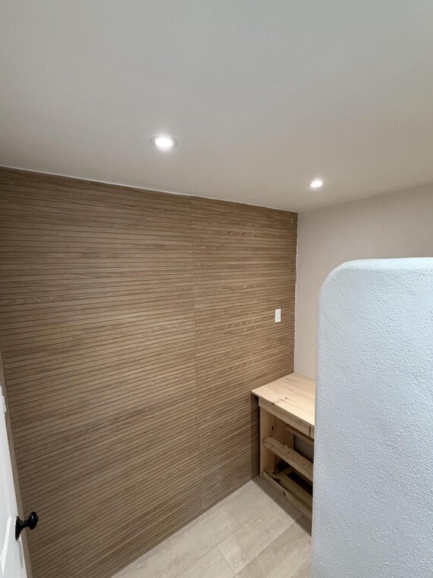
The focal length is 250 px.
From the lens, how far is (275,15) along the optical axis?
0.49 meters

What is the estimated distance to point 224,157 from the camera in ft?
3.65

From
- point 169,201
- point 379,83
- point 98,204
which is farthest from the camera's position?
point 169,201

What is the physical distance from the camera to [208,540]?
1.66 m

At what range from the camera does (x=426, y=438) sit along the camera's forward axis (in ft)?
1.58

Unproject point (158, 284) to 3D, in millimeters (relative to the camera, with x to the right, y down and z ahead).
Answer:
(-363, -22, 1557)

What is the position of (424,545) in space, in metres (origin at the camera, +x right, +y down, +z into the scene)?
(0.42, 0.52, 0.49)

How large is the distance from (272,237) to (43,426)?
6.61 feet

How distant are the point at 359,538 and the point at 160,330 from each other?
1255 mm

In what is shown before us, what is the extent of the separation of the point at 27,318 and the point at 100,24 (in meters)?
1.14

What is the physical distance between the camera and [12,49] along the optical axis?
1.73 ft

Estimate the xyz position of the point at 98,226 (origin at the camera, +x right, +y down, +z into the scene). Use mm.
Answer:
(-631, -328, 1338)

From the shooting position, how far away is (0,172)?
1113mm

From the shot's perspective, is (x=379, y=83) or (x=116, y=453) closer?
(x=379, y=83)

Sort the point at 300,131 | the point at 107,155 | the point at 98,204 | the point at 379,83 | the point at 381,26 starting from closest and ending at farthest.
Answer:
the point at 381,26 < the point at 379,83 < the point at 300,131 < the point at 107,155 < the point at 98,204

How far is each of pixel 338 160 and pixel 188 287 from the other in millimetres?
1072

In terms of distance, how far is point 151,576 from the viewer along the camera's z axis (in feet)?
4.75

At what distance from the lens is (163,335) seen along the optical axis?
1.59 meters

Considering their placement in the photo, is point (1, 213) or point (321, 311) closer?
point (321, 311)

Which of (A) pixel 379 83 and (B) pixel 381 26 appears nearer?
(B) pixel 381 26

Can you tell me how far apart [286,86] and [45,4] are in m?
0.52

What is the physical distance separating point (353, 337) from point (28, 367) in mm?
1363

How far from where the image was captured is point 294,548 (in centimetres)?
162
